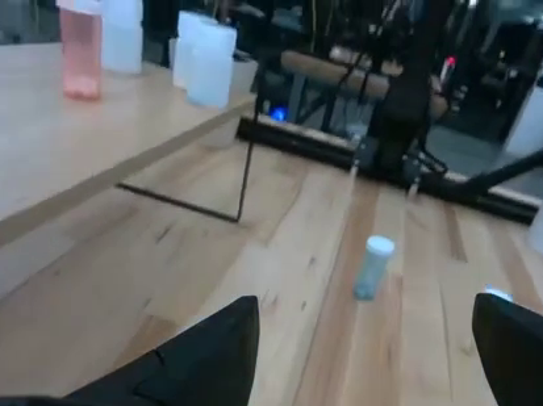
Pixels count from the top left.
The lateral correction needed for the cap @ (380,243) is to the right.
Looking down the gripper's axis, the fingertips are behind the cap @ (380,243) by 0.289 m.
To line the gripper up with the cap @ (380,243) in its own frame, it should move 0.040 m to the right and 0.087 m down.
